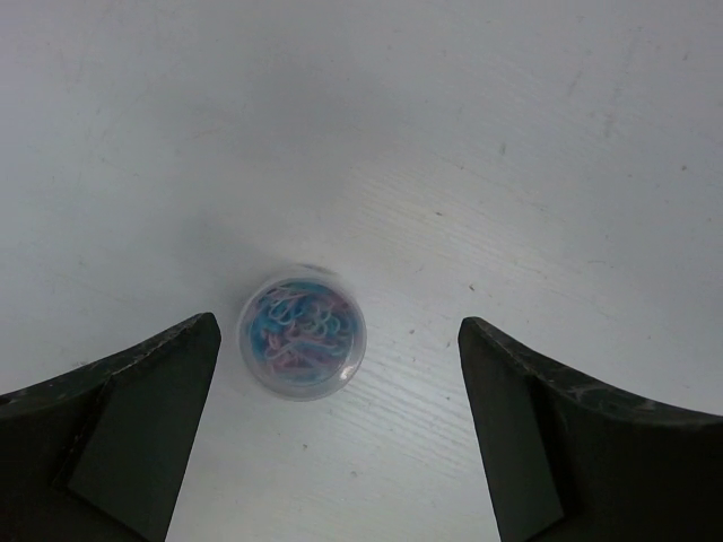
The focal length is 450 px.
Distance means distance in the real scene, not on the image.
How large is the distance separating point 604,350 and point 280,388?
198mm

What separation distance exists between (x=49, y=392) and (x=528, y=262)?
24.0 centimetres

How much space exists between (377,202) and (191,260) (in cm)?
10.8

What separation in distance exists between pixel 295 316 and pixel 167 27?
0.166m

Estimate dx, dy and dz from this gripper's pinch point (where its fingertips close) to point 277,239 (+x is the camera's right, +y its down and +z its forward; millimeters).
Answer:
(-36, -36, 96)

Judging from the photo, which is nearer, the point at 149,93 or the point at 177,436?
the point at 177,436

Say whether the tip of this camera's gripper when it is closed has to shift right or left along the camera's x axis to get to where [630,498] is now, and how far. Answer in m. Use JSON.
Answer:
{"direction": "right", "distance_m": 0.044}

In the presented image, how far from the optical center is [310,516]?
0.872ft

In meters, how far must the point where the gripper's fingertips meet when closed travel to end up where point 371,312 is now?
0.106

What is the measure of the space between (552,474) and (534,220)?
0.200m

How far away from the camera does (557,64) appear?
247mm

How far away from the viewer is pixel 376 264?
25.2 cm

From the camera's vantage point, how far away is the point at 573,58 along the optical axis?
24.7 cm

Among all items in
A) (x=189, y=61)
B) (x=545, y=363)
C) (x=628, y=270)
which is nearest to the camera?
(x=545, y=363)

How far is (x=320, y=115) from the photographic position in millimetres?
240

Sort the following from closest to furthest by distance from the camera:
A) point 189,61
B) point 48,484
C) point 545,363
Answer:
point 48,484 < point 545,363 < point 189,61

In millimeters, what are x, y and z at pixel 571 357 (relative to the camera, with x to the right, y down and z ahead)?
(132, 50, 268)

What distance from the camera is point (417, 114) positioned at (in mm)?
244

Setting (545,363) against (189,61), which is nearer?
(545,363)

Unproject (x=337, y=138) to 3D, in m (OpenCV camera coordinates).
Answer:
(-0.009, -0.075, 0.242)

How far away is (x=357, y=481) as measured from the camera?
0.266 m

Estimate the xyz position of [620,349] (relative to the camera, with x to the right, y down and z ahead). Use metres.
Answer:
(0.164, 0.046, 0.270)

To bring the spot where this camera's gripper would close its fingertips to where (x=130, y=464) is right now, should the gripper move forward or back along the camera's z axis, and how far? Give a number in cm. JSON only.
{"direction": "back", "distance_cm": 5.6}

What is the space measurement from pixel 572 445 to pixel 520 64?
0.761 ft

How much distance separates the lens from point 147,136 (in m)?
0.234

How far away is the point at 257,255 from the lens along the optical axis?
246mm

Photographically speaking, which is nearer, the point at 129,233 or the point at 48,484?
the point at 48,484
